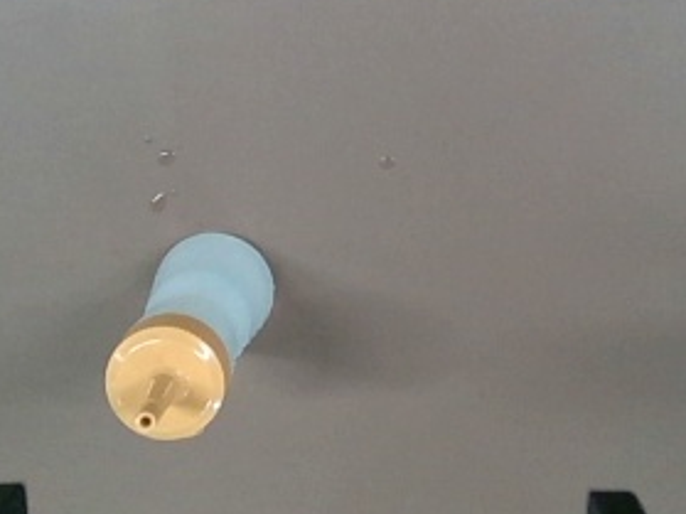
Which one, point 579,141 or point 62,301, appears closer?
point 579,141

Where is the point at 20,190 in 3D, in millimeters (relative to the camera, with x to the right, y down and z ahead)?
(-193, -41, 577)

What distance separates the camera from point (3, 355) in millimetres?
602

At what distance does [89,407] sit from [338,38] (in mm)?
275

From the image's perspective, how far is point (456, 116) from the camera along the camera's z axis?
55.3 centimetres

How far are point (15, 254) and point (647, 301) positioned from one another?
15.11 inches

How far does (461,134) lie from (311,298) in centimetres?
13.5

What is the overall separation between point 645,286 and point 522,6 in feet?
0.60

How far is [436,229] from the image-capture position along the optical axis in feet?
1.87

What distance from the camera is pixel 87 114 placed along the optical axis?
0.56 metres

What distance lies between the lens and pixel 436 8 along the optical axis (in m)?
0.54

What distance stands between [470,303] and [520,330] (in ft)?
0.11

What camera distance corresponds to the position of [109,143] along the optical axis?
0.57 meters

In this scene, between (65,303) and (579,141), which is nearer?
(579,141)

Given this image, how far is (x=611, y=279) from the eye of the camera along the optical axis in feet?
1.88

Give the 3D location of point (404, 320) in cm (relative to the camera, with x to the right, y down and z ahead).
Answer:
(3.8, 3.8, 58.4)

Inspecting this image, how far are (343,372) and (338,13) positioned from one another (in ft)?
0.71

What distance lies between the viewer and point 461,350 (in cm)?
58.7

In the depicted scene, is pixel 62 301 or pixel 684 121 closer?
pixel 684 121

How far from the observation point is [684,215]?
560 mm

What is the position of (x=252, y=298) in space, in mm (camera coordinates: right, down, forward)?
(-49, 22, 520)
